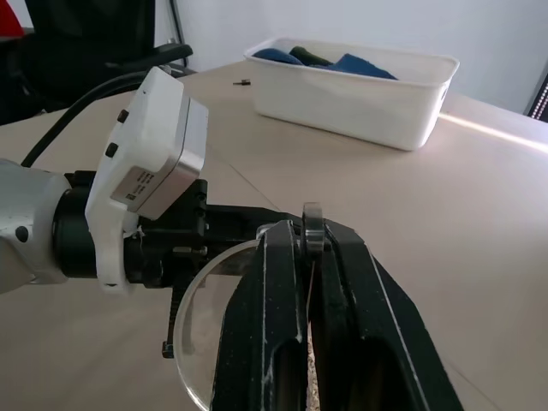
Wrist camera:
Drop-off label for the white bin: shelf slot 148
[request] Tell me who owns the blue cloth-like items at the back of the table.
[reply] The photo can't show who owns them, so I can't tell.
[request] In this photo, does the point at (197, 208) lie less than 10cm from the point the shot was taken from?
[reply] no
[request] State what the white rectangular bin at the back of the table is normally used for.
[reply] It is normally used for storing or carrying small items.
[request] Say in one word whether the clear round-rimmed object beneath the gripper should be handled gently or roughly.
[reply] Gently
[request] How far back from the lens is the point at (393, 293)? [cm]
[reply] 6.4cm
[request] depth check: the spot at (312, 223) vs the point at (169, 197), which is farther
[reply] the point at (169, 197)
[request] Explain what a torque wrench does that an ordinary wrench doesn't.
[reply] It lets you tighten a bolt to a specific, measured torque.
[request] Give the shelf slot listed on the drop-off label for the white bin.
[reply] Shelf slot 148
